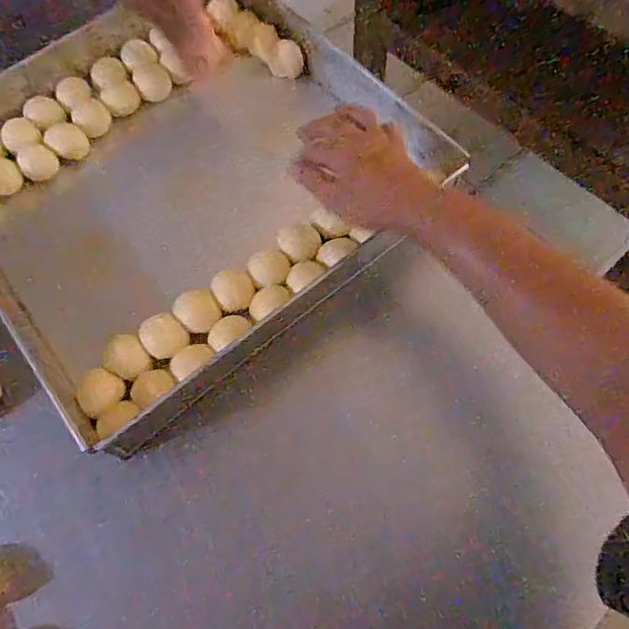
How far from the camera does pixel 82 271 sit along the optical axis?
0.527 metres

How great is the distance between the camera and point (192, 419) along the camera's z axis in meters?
0.452

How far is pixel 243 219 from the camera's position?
524 millimetres

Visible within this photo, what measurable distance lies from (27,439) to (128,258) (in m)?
0.188

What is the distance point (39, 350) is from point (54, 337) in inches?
0.64

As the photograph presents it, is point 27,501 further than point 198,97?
No

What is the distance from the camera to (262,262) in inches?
19.71

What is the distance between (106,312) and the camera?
49.8 centimetres

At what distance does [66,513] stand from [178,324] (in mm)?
181

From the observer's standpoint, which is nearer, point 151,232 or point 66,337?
point 66,337

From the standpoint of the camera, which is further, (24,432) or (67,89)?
(67,89)

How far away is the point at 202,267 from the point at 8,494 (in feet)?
0.842

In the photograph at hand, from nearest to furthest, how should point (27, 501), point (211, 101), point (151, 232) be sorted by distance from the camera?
point (27, 501) → point (151, 232) → point (211, 101)

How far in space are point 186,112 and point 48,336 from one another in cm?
28.7

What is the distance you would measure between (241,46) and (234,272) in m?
0.291

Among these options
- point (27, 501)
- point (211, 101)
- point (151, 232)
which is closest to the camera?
point (27, 501)

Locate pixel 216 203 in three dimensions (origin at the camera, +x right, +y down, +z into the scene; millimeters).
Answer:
(-106, -118, 543)

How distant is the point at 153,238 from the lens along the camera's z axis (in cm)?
53.7

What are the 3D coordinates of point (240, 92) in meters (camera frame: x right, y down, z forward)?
(-0.089, -0.258, 0.596)

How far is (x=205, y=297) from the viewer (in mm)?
491

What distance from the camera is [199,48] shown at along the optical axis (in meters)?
0.607

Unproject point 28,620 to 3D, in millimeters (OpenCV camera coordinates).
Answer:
(-222, 232, 417)

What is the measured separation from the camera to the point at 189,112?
1.947 feet
